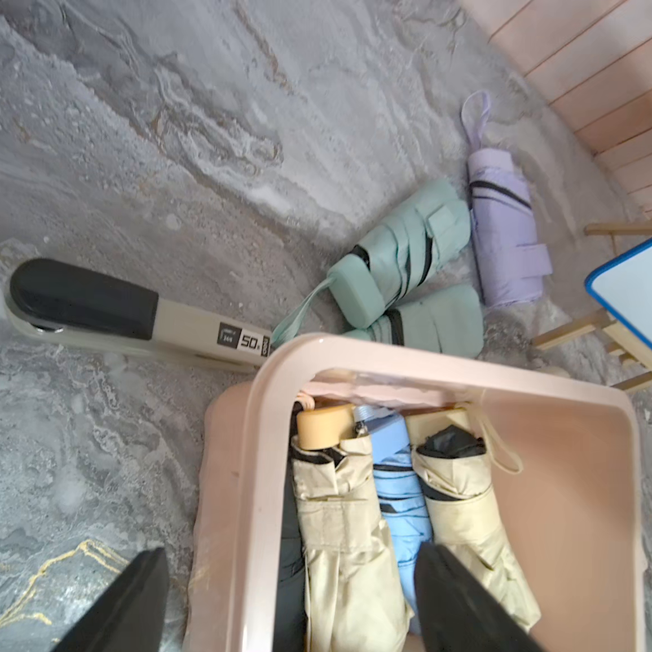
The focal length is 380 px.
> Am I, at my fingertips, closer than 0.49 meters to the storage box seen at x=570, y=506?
yes
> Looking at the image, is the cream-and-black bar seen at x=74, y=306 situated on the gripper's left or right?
left
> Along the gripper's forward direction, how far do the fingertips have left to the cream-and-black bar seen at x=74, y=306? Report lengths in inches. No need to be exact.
approximately 4 inches
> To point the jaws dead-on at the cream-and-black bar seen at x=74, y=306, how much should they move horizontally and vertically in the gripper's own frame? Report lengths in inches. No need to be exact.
left 4 inches, up 1 inch
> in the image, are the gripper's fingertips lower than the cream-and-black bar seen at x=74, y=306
yes
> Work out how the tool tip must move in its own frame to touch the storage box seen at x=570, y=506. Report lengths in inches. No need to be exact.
right 8 inches, down 5 inches, forward 5 inches
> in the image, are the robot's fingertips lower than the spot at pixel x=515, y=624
no
